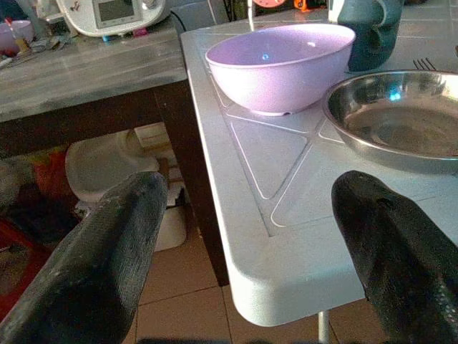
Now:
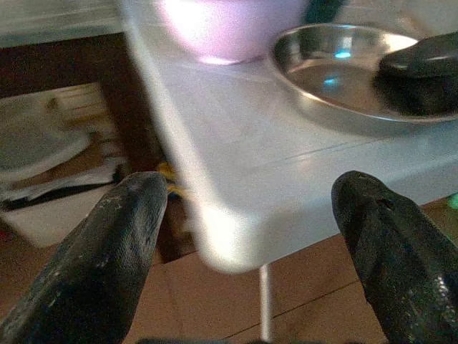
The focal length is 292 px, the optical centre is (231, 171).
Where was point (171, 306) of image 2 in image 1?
[226, 331]
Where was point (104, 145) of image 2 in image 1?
[172, 170]
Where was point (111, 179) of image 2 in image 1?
[176, 202]
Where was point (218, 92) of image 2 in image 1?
[266, 144]
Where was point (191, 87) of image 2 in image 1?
[241, 140]
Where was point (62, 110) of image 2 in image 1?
[138, 138]
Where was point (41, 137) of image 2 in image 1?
[120, 163]
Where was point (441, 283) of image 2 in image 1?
on the gripper
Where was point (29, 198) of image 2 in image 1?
hidden
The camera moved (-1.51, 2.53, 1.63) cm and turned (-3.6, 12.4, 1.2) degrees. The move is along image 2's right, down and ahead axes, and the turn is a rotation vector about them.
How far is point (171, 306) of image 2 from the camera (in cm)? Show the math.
In image 1: (226, 331)
Lens distortion: small
Corrected for the turn = (226, 331) rotated by (3.6, -12.4, -1.2) degrees = (166, 312)
Shift in y = 312 - 306 = 6 px, too small to triangulate
Estimated depth ~ 79.7 cm
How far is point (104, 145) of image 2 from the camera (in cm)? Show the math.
In image 1: (172, 170)
Lens distortion: small
Corrected for the turn = (172, 170) rotated by (3.6, -12.4, -1.2) degrees = (102, 153)
Shift in y = 153 - 145 = 8 px, too small to triangulate
Estimated depth ~ 90.1 cm
